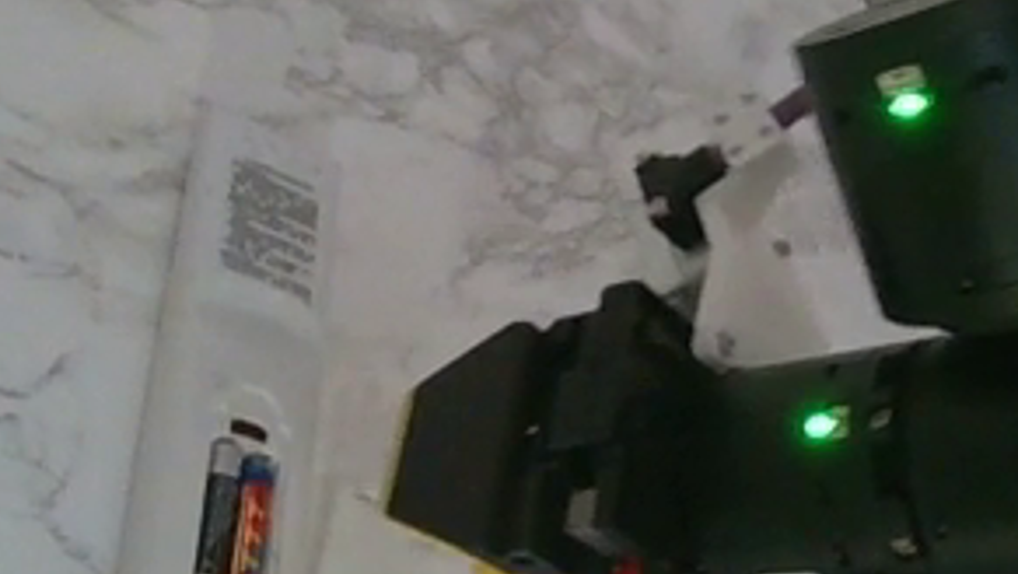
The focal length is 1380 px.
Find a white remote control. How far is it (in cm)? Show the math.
Pixel: (239, 355)
Edges: (145, 400), (328, 431)
Size in the image = sqrt((328 - 145)^2 + (431 - 400)^2) = 186 px
True size ≈ 5.4 cm
Depth = focal length * true size / size in the image = 1380 * 5.4 / 186 = 40.1 cm
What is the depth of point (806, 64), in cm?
26.1
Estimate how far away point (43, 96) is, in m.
0.408
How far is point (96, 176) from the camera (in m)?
0.408
